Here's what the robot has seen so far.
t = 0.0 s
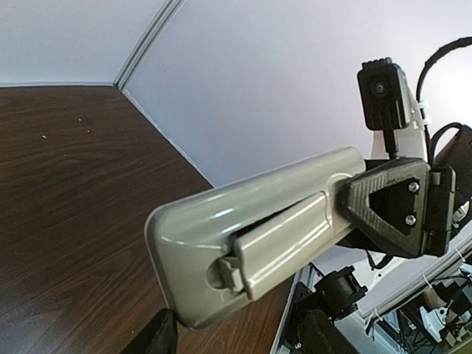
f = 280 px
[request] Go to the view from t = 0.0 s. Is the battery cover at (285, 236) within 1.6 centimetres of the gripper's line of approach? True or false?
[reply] false
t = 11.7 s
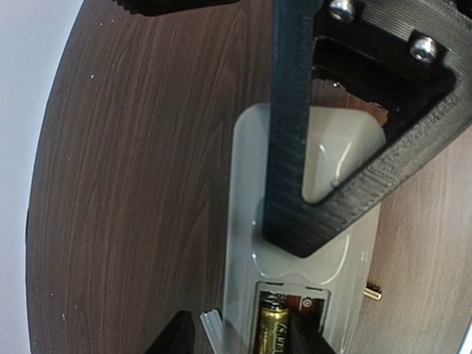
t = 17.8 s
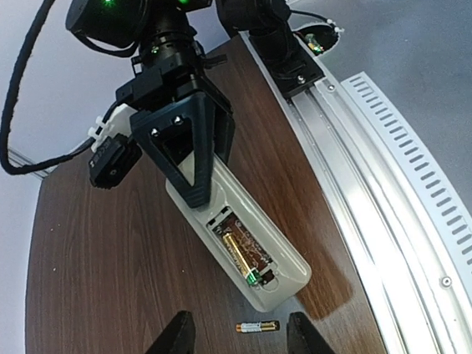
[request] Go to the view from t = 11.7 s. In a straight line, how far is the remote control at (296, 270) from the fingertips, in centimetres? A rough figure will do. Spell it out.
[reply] three centimetres
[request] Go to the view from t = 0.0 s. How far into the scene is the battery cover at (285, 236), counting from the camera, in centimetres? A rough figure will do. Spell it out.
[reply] eleven centimetres
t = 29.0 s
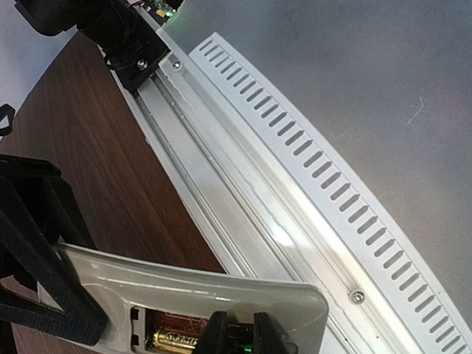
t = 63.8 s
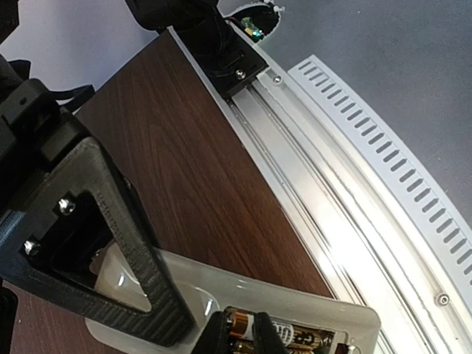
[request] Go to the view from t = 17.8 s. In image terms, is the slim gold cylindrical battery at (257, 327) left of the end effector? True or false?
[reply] false
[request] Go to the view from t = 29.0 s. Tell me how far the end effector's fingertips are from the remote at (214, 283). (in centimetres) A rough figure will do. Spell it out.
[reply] two centimetres
